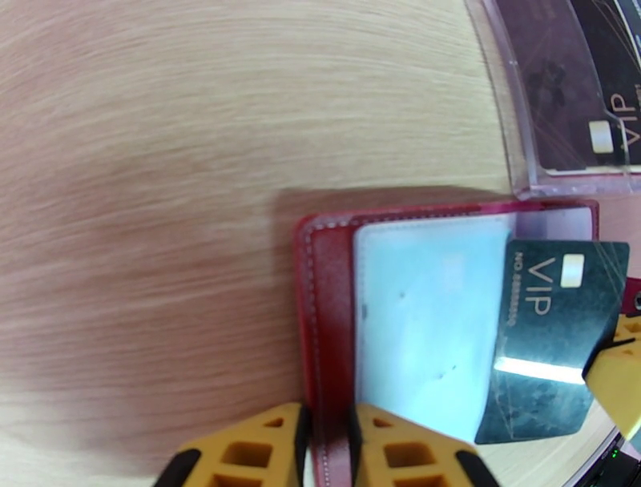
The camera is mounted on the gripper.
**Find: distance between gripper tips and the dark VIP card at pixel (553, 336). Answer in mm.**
The dark VIP card at pixel (553, 336) is 80 mm away.

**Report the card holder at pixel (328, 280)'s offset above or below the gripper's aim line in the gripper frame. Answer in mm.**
The up/down move of the end effector in its own frame that lines it up with the card holder at pixel (328, 280) is 39 mm up.

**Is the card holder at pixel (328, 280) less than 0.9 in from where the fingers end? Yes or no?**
no

